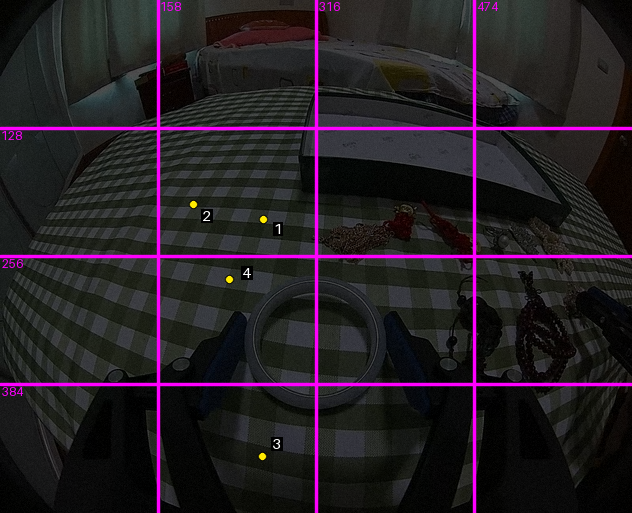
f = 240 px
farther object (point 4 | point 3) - Point 4.
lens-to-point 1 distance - 18 centimeters.
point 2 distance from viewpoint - 19 centimeters.
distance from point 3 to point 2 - 20 centimeters.
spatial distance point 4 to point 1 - 6 centimeters.
